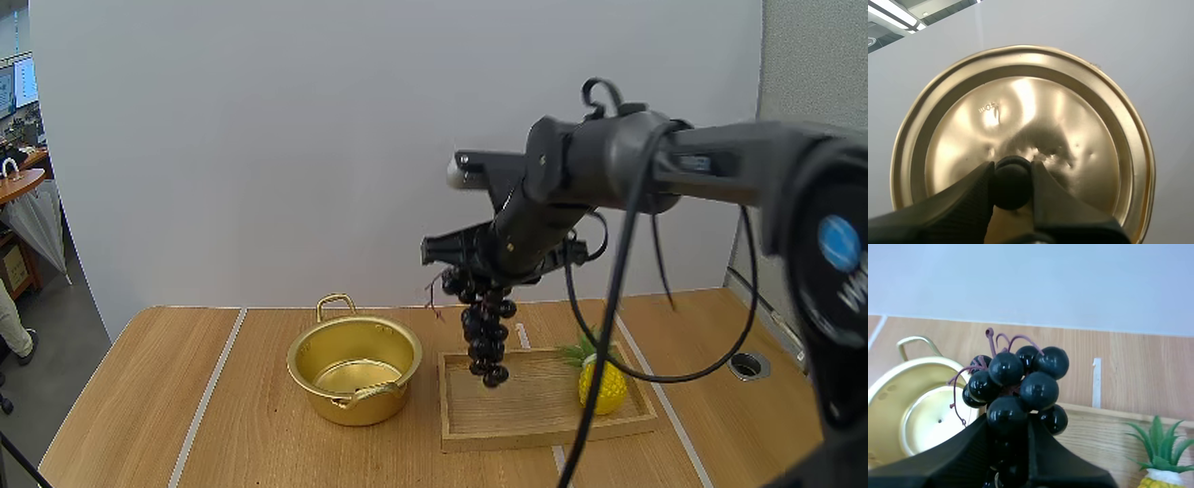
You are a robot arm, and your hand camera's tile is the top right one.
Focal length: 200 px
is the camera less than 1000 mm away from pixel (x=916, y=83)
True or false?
True
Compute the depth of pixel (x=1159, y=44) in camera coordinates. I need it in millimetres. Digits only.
385
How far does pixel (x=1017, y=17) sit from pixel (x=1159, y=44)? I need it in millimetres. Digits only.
299
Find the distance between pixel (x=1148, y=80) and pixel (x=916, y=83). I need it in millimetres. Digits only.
488
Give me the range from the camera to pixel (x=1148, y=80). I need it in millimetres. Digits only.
393
